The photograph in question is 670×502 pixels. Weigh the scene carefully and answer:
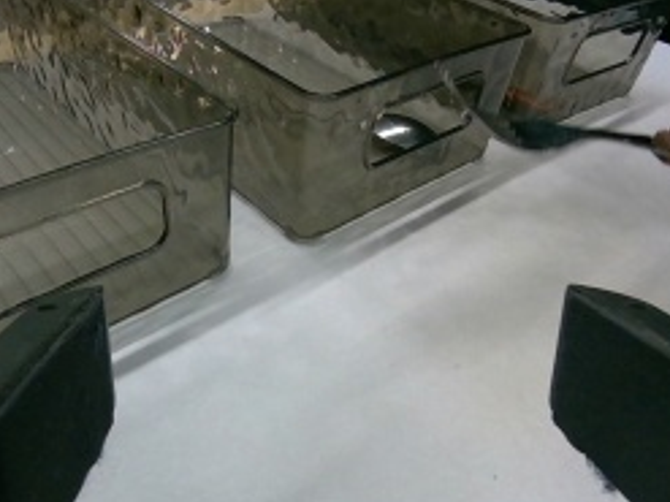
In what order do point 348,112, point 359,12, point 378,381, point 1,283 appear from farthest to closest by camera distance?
1. point 359,12
2. point 348,112
3. point 378,381
4. point 1,283

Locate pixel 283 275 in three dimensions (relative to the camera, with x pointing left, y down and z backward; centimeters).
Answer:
(2.4, 1.1, -26.6)

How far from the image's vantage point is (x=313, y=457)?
19.8 cm

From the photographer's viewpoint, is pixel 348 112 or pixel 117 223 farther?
pixel 348 112

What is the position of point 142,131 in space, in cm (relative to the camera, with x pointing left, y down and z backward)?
(9.3, -5.7, -27.9)

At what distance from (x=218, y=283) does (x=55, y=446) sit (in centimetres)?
18.5

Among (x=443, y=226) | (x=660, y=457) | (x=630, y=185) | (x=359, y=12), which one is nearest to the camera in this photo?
(x=660, y=457)

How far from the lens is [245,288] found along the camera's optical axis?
25.6cm

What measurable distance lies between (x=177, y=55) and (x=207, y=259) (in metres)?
0.113

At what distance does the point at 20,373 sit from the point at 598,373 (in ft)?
0.258

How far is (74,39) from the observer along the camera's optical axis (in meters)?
0.300

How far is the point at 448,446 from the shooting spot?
0.209 metres

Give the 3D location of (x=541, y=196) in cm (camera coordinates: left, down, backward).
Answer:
(-11.4, -3.0, -34.1)

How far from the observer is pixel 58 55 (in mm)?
324

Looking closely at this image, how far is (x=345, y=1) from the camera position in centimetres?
42.2

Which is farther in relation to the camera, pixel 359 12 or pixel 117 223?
pixel 359 12

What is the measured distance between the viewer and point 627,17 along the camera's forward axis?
15.02 inches

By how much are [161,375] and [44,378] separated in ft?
0.495

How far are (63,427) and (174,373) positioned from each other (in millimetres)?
145

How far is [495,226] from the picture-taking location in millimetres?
313

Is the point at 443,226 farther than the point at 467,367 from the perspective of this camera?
Yes

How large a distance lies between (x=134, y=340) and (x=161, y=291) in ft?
0.075

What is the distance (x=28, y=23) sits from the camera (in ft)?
1.118
